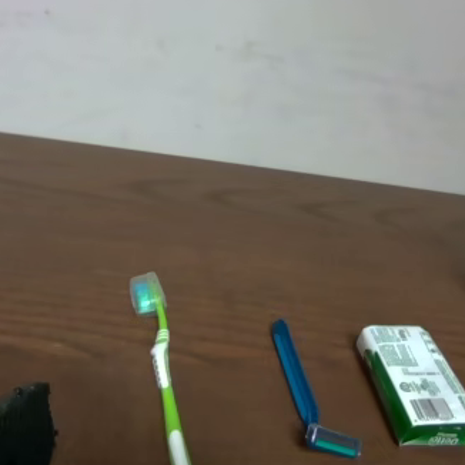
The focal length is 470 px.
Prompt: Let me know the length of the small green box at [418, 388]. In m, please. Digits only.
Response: 0.086

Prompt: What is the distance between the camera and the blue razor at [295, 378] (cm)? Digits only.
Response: 31.5

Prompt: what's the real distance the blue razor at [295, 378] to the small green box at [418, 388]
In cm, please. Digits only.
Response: 8.0

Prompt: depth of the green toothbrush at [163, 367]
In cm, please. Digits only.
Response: 29.7

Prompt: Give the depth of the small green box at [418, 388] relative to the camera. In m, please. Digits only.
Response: 0.301

